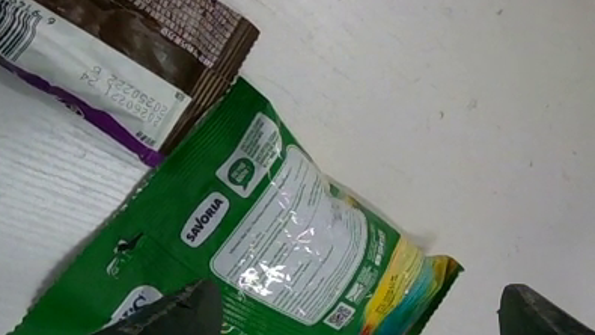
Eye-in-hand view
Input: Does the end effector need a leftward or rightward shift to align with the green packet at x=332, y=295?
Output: Left.
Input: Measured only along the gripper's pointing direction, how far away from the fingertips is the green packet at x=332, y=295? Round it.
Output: 5 cm.
